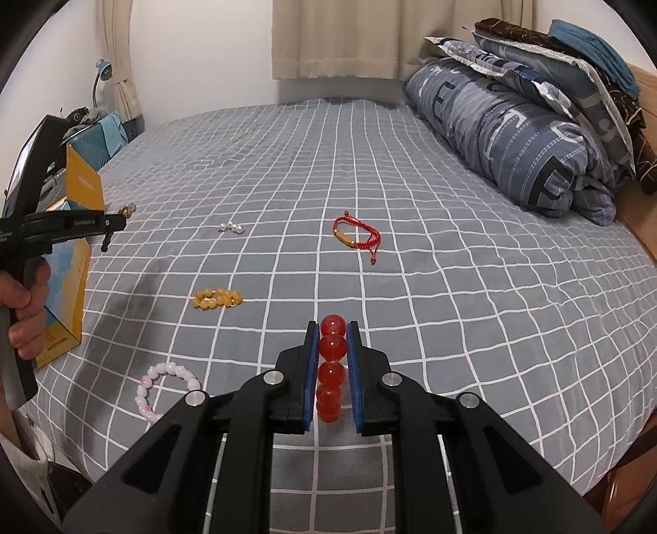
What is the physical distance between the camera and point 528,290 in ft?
0.829

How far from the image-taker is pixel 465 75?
54.4 cm

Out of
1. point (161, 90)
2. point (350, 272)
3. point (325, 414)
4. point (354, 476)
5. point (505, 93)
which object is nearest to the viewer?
point (325, 414)

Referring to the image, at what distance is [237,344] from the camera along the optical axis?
0.219 m

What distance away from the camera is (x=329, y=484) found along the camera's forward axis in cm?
13.0

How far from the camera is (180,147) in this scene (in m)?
0.759

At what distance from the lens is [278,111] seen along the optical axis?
0.917 metres

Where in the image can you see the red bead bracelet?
[331, 362]

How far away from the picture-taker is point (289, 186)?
46.8 cm

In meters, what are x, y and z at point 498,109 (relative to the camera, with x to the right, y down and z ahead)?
(0.375, -0.363, 0.407)

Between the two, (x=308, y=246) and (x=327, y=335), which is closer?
(x=327, y=335)

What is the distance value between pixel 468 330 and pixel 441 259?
10.4 centimetres

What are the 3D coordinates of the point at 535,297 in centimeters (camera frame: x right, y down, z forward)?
(25.1, 3.8, 24.4)

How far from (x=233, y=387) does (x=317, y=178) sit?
430mm

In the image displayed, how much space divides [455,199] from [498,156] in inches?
6.94

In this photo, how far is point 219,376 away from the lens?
7.63 inches

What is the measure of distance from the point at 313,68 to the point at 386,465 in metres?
1.181

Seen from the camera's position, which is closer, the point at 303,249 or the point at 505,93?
the point at 303,249
